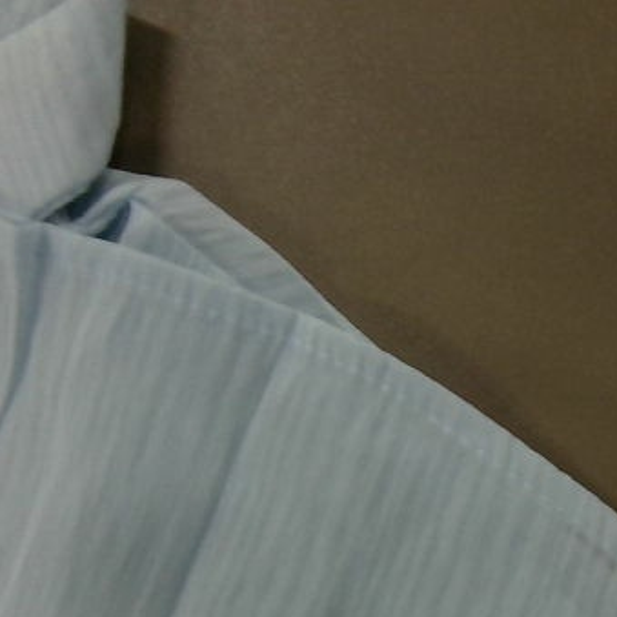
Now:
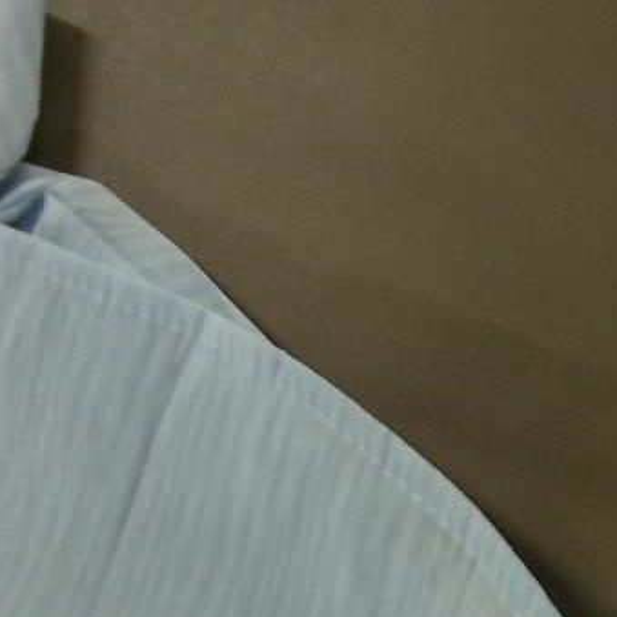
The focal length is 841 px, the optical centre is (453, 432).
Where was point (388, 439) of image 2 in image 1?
[597, 505]
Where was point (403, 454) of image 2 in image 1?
[615, 522]
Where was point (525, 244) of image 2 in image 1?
out of view
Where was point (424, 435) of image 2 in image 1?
out of view
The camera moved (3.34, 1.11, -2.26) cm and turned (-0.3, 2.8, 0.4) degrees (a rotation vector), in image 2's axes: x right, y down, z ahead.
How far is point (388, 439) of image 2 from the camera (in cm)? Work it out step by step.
Match in image 1: (597, 505)
Lens distortion: small
With the camera's turn undone = (597, 505) rotated by (0.3, -2.8, -0.4) degrees = (555, 499)
Parallax in x = 555 - 388 = 167 px
Pixels from centre = 555 - 453 = 102 px
Depth = (focal length * move right - pixels from centre * move ahead) / parallax = (841 * 3.34 - 102 * (-2.26)) / 167 = (2808.94 - (-230.52)) / 167 = 3039.46 / 167 = 18.2 cm
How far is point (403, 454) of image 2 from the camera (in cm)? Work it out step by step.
Match in image 1: (615, 522)
Lens distortion: small
With the camera's turn undone = (615, 522) rotated by (0.3, -2.8, -0.4) degrees = (573, 516)
Parallax in x = 573 - 403 = 170 px
Pixels from centre = 573 - 453 = 120 px
Depth = (focal length * move right - pixels from centre * move ahead) / parallax = (841 * 3.34 - 120 * (-2.26)) / 170 = (2808.94 - (-271.2)) / 170 = 3080.14 / 170 = 18.1 cm
